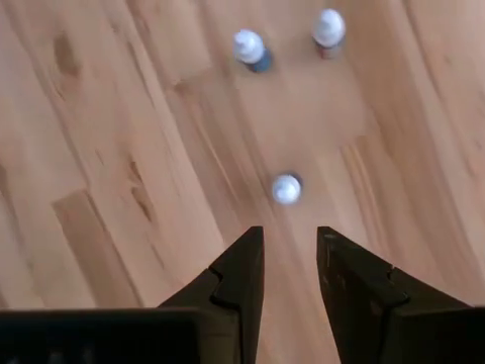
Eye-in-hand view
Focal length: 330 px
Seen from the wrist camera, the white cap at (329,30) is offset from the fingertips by 1.1 in to the right.
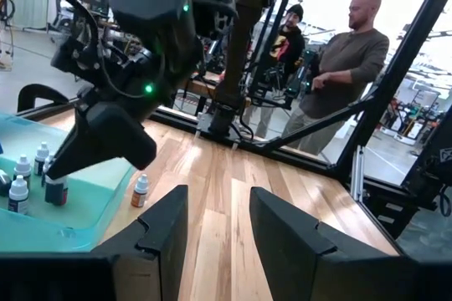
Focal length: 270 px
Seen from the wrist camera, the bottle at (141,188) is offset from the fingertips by 3.6 in to the left.
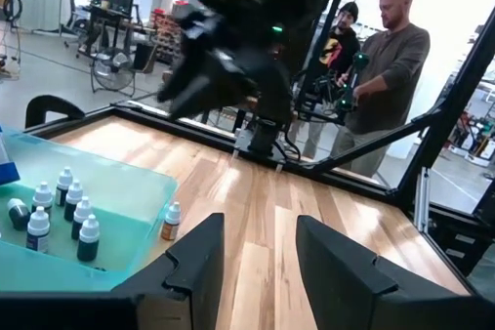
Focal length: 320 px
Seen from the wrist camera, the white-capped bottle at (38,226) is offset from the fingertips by 7.8 in to the left.
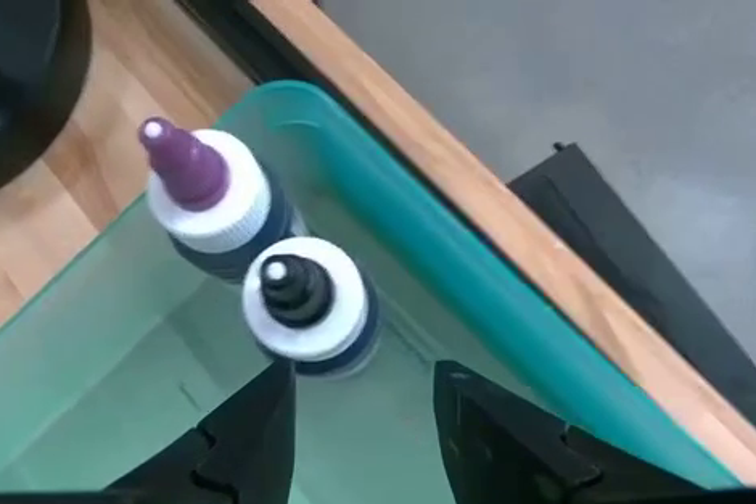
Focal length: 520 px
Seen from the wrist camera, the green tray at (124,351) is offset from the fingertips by 3.7 in to the left.
